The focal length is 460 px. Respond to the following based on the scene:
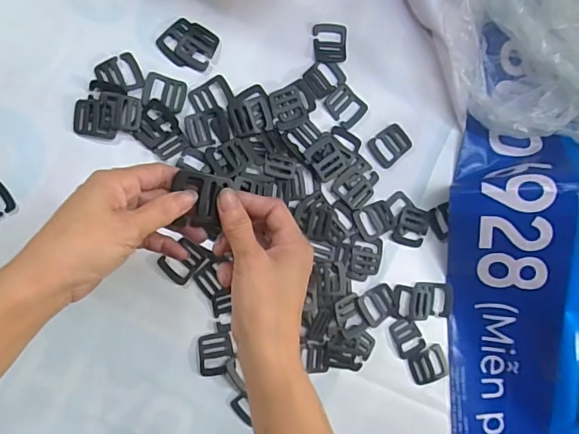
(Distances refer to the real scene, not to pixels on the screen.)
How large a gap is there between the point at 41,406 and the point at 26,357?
0.05 metres

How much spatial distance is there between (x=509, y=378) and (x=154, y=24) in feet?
1.83

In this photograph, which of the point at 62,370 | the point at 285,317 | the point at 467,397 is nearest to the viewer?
the point at 285,317

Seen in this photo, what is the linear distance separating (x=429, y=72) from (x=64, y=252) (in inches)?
17.79

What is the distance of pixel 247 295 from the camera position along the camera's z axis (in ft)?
0.97

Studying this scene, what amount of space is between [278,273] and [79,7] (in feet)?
1.16

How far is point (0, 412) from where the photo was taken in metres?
0.43

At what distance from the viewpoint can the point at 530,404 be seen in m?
0.56

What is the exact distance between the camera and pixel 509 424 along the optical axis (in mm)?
566

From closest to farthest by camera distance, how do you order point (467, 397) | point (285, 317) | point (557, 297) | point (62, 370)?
1. point (285, 317)
2. point (62, 370)
3. point (557, 297)
4. point (467, 397)

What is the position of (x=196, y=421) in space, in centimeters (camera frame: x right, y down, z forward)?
(-9.8, 21.4, 48.0)

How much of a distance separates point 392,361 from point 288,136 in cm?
27.8

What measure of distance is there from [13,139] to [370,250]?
390 millimetres

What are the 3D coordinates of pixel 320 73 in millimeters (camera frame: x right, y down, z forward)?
(33, -159, 510)

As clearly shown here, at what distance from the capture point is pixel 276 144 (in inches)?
19.41

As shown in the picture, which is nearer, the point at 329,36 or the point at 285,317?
the point at 285,317

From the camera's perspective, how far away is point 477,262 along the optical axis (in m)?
0.53

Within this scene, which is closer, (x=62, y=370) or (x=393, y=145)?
(x=62, y=370)

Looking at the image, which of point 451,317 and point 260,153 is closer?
point 260,153

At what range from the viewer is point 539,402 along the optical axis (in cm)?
55.4

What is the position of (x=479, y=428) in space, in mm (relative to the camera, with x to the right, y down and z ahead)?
(219, 245, 564)

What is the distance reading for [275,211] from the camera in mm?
336

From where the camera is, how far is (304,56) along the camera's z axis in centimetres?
50.7
